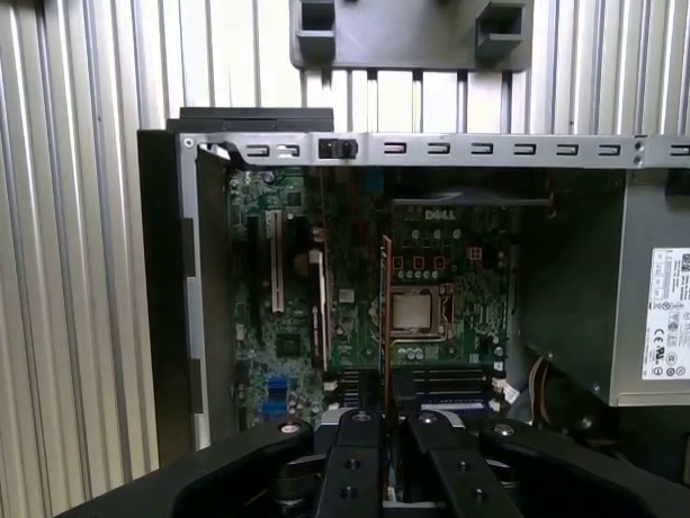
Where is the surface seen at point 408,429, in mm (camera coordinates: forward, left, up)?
(117, -17, -45)

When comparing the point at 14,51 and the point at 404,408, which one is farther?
the point at 14,51

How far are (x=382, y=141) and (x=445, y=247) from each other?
0.184 meters

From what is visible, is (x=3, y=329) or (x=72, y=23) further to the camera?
(x=3, y=329)

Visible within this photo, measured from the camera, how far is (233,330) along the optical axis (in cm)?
38.7

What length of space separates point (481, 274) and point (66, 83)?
394mm

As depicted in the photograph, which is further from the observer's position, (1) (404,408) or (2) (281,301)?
(2) (281,301)

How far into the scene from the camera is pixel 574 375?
29.8 centimetres

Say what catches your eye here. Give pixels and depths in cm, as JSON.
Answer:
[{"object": "processor socket", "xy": [414, 312], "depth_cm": 39.0}]

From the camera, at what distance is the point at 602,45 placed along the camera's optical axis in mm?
385

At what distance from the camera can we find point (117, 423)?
1.354 ft

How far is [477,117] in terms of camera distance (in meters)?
0.390

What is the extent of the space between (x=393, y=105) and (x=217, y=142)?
0.682ft

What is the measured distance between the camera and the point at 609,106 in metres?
0.390

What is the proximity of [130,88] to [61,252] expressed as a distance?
6.21 inches

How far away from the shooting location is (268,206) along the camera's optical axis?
0.381 meters

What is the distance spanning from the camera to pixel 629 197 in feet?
0.801

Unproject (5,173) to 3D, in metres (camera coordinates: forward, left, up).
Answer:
(0.390, 0.298, 0.074)
